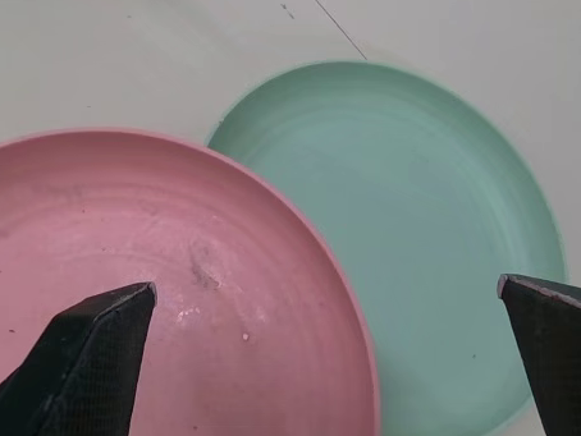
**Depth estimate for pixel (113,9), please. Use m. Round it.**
That's 0.27 meters.

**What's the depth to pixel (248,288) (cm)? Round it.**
Depth: 20 centimeters.

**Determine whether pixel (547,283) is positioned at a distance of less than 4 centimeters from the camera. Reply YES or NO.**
NO

